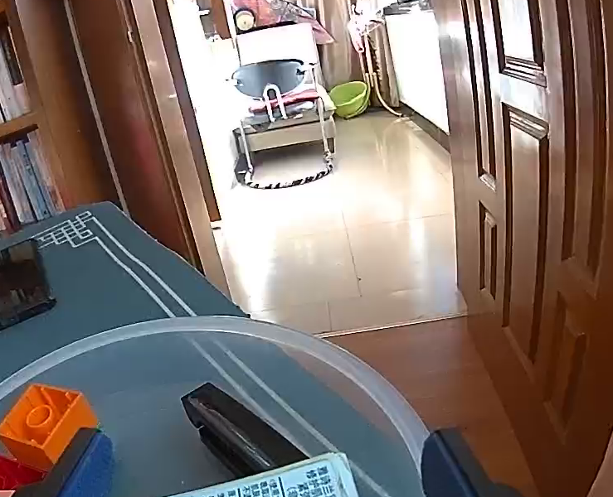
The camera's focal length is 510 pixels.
> Find the distance between pixel [455, 291] and the camera.
1.65 metres
> Camera distance of pixel [295, 312]?
1.71 metres
> Depth-wise, which is further back, pixel [332, 253] or pixel [160, 118]?
Pixel [332, 253]
> What depth does the camera see pixel [143, 196] at?
1.22 metres
> Roughly how far is pixel [162, 71] from pixel [143, 196] in the actual scene?
0.34 metres
